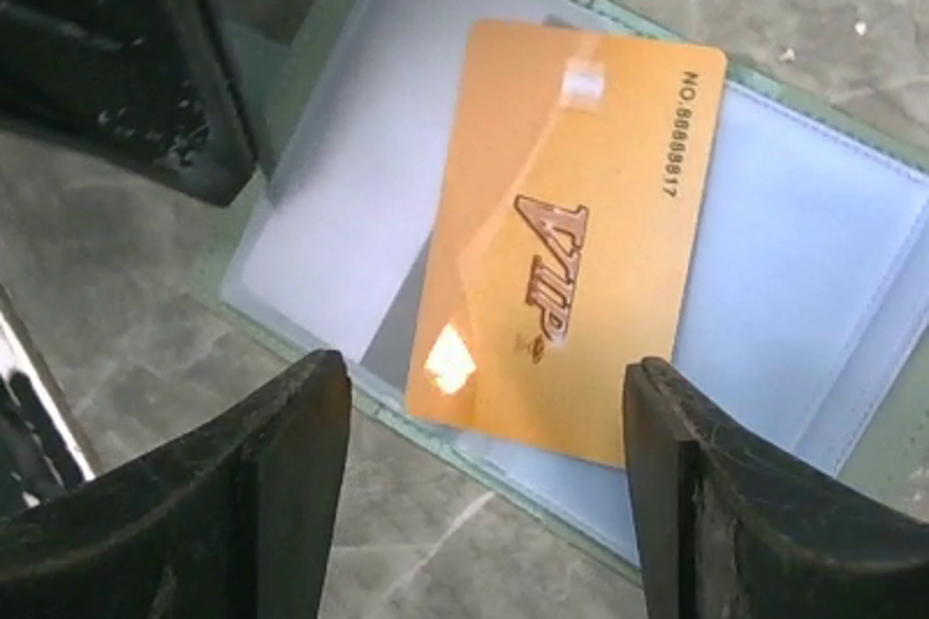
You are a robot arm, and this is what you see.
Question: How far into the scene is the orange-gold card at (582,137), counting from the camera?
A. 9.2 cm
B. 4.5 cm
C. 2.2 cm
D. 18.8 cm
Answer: D.

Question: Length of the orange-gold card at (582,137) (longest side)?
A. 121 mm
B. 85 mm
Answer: B.

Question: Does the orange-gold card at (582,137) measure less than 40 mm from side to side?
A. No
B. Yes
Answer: A.

